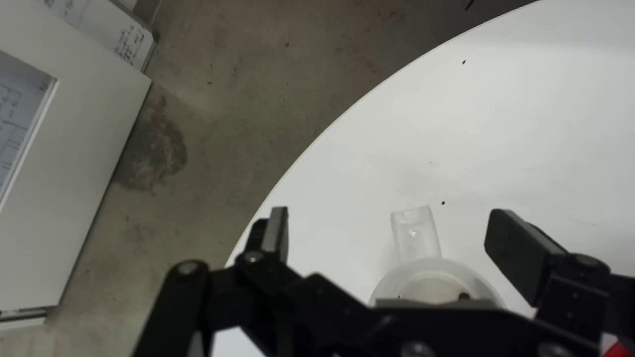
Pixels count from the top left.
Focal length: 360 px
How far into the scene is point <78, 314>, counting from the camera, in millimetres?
I'd estimate 1335 mm.
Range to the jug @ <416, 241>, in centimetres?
Approximately 31.2 cm.
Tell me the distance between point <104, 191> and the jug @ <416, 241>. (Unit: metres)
Roughly 1.443 m in a straight line.
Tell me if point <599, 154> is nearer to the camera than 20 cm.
No
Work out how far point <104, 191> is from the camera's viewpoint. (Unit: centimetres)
Around 142.9 cm.
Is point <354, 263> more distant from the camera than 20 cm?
Yes
